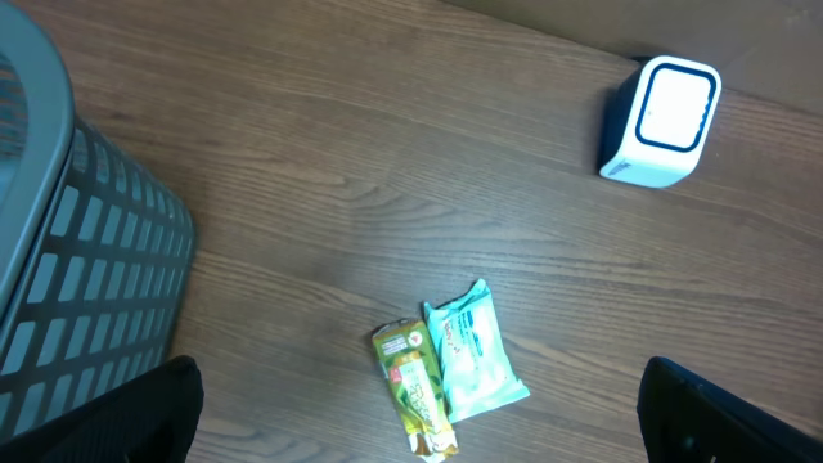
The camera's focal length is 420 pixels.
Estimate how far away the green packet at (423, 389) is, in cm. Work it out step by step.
Physical size ≈ 5.1 cm
Opposite edges: (393, 400), (442, 383)
Size in the image = √((442 − 393)² + (400 − 383)²) = 52 px
Depth = focal length × physical size ÷ size in the image = 420 × 5.1 ÷ 52 = 41.2 cm
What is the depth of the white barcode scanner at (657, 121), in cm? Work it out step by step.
Physical size ≈ 13.8 cm
Opposite edges: (642, 185), (674, 58)
Size in the image = √((674 − 642)² + (185 − 58)²) = 131 px
Depth = focal length × physical size ÷ size in the image = 420 × 13.8 ÷ 131 = 44.2 cm
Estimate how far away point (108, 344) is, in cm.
29.4
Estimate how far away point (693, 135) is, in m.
0.44
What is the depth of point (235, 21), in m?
0.50
